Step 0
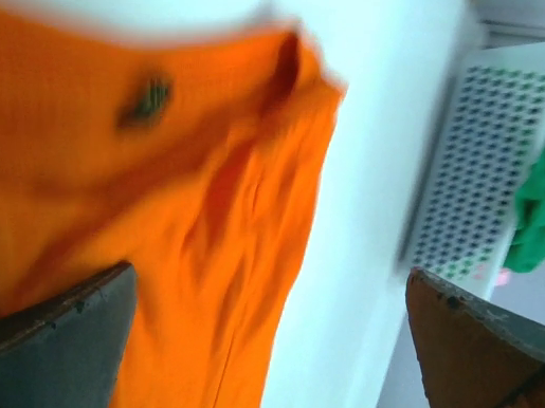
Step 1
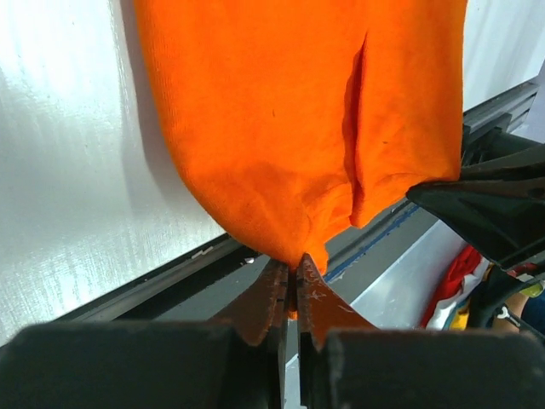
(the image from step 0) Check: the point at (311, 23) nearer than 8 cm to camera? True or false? false
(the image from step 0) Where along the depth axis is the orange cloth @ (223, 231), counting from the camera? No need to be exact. In camera coordinates, the orange cloth @ (223, 231) has a depth of 18 cm.
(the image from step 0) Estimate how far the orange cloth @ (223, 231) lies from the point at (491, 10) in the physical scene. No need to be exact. The point at (491, 10) and the orange cloth @ (223, 231) sit about 48 cm from each other.
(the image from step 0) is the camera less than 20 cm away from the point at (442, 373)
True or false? true
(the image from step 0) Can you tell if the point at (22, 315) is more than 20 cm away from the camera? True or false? false
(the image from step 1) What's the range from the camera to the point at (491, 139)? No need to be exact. The point at (491, 139) sits 44 cm from the camera.
